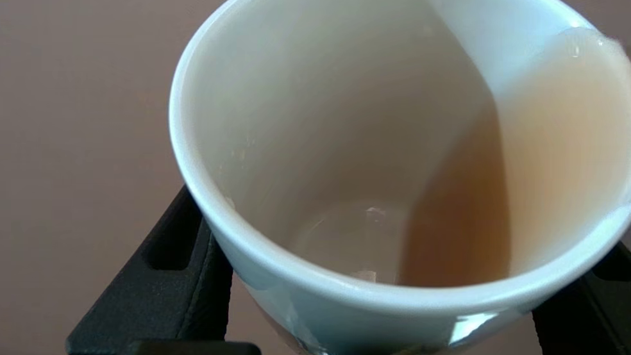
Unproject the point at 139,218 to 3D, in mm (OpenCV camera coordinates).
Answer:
(-141, 33, 343)

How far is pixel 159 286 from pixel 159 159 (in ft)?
0.868

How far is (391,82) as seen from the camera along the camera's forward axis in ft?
0.414

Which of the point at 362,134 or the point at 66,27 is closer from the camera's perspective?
the point at 362,134

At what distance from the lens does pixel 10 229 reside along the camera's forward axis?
0.360 meters

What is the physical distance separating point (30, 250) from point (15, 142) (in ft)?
0.307

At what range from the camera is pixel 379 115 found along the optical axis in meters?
0.140

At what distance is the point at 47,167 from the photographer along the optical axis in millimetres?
339

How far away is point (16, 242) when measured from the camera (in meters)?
0.363

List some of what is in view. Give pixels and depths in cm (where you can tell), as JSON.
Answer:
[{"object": "small cup", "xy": [339, 125], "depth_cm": 14.3}, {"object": "tea", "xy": [525, 170]}]

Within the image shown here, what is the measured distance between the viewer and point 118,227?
13.70 inches

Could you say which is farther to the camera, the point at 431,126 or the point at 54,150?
the point at 54,150

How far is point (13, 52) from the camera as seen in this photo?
1.029 ft

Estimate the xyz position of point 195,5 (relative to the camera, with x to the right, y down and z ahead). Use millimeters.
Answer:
(-83, -119, 289)

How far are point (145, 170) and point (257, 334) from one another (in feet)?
0.543

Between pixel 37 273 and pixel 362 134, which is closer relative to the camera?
pixel 362 134

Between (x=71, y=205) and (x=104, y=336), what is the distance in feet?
1.048

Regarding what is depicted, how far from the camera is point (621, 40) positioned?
0.262 metres
